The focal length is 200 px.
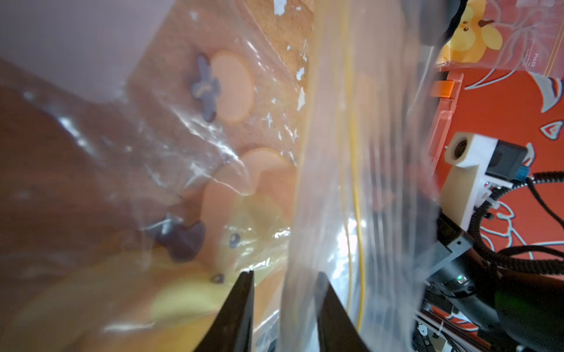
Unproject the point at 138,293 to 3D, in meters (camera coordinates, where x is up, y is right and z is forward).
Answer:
(-0.047, -0.059, 0.079)

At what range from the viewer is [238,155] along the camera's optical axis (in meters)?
0.102

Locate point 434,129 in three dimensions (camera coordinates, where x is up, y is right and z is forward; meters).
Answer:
(0.086, 0.335, 0.443)

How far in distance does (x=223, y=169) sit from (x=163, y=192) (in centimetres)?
2.7

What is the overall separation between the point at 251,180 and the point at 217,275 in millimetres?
52

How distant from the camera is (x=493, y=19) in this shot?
1.226ft

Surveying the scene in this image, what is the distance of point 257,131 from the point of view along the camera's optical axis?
0.109 m

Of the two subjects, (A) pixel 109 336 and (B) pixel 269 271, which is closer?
(A) pixel 109 336

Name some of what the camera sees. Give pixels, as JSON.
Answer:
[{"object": "bag film", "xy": [320, 152]}]

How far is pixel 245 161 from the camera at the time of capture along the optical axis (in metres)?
0.107

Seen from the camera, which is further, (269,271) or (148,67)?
(269,271)

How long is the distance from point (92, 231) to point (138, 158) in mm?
26

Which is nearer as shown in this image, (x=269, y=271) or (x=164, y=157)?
(x=164, y=157)

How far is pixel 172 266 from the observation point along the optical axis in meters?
0.088

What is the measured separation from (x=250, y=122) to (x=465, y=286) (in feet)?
0.858

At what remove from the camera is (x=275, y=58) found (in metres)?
0.105

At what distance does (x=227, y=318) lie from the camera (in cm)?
6.8

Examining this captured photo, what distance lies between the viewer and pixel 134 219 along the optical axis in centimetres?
7.3
